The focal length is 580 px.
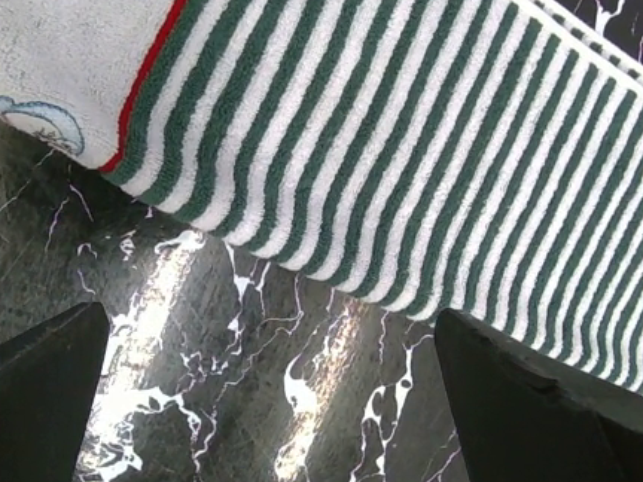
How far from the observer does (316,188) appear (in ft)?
0.887

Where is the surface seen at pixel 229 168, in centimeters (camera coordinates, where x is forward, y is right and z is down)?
(24.4, -3.9, -3.1)

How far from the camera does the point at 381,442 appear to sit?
0.327 metres

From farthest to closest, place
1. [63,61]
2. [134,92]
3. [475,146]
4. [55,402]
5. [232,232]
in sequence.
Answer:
[475,146] → [232,232] → [134,92] → [63,61] → [55,402]

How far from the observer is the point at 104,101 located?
0.697 feet

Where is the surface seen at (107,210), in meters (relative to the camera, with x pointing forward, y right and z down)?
(0.240, -0.091, -0.013)

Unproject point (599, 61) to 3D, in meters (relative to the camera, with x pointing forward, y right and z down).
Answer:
(0.331, 0.152, -0.099)

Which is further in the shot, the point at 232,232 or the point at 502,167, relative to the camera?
the point at 502,167

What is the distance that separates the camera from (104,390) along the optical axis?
0.255 metres

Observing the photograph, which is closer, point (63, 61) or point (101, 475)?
point (63, 61)

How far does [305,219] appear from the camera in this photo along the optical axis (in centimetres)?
26.2

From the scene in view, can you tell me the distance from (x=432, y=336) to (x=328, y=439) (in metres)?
0.080

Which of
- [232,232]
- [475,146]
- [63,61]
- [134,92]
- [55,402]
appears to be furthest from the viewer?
[475,146]

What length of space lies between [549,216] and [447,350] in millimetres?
221

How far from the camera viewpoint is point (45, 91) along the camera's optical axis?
18.7 centimetres

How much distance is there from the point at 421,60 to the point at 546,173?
4.07 inches

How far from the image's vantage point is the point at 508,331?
32.7cm

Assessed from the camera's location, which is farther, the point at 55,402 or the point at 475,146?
the point at 475,146

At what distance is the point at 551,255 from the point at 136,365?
9.40 inches

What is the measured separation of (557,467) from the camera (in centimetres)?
9.0

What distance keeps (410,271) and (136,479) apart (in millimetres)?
167

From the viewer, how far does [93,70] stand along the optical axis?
21.0 cm
